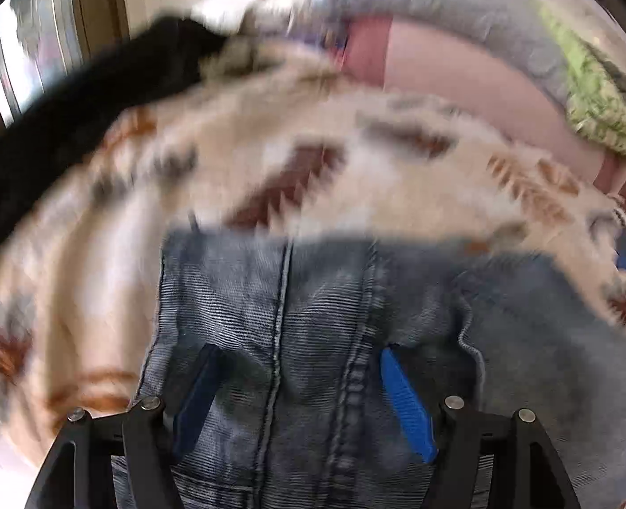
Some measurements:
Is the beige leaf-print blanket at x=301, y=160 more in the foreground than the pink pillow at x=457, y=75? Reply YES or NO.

YES

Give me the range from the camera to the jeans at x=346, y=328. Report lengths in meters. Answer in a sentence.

The distance between the lens and the jeans at x=346, y=328 is 0.103 m.

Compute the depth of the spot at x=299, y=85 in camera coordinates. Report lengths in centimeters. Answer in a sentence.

Along the camera's viewing axis, the spot at x=299, y=85 is 36.1 cm out.

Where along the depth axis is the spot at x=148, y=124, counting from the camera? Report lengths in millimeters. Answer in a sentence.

The spot at x=148, y=124 is at a depth of 261 mm.

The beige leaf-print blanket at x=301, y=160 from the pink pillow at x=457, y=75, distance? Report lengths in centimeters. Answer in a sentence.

The direct distance between the beige leaf-print blanket at x=301, y=160 and the pink pillow at x=457, y=75 works out to 46.3 cm.

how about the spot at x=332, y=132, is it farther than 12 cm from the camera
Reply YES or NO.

YES

